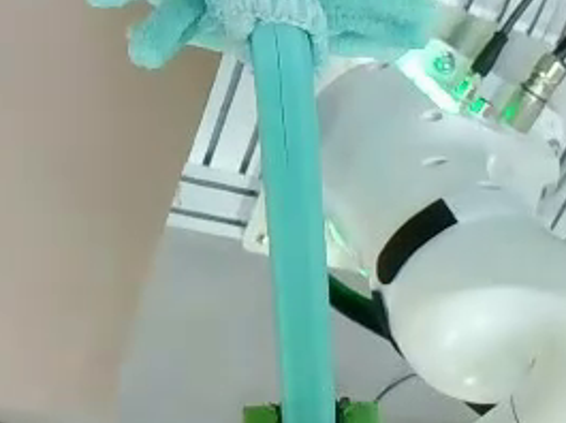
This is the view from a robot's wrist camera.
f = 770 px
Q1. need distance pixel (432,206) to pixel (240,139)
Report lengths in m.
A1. roughly 0.20m

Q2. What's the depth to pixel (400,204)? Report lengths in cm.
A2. roughly 45cm

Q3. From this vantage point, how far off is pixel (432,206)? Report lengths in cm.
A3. roughly 43cm

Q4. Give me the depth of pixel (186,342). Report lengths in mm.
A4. roughly 1653mm

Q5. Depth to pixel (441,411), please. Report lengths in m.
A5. roughly 1.89m

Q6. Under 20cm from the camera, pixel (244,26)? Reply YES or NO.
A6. YES

